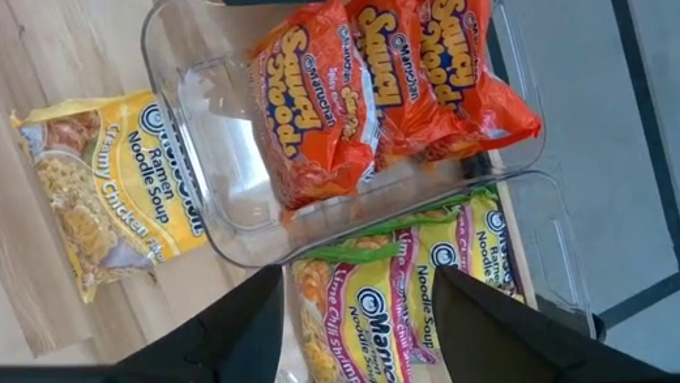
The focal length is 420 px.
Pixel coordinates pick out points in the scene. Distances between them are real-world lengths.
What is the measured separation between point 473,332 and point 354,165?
0.214 meters

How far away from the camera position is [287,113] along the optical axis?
0.968ft

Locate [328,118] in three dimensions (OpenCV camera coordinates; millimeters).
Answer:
(-8, -48, 281)

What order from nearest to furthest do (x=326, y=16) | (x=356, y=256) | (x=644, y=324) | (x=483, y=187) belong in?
(x=326, y=16), (x=356, y=256), (x=483, y=187), (x=644, y=324)

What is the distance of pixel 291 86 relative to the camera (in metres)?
0.286

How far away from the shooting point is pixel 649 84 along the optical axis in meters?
1.590

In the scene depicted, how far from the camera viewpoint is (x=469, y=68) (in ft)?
1.058

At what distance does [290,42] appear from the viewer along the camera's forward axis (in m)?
0.279

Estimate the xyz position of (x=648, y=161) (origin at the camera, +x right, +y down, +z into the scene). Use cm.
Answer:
(113.0, -10.9, 158.8)

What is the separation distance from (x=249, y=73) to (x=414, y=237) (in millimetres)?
195

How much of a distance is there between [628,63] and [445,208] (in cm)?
159.0

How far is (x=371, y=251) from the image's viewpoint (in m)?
0.305

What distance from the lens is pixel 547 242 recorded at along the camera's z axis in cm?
44.6

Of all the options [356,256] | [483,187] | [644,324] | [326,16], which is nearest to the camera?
[326,16]

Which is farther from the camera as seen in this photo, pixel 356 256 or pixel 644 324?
pixel 644 324

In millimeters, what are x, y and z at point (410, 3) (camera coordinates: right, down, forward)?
(52, -139, 320)

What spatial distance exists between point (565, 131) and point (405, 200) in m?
1.299

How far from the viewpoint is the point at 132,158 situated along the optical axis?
0.293 m

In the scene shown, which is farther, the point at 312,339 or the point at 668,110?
the point at 668,110

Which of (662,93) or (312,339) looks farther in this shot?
(662,93)

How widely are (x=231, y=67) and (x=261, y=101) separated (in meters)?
0.063

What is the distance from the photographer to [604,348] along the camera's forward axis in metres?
0.064

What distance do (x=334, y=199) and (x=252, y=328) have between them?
0.312 meters
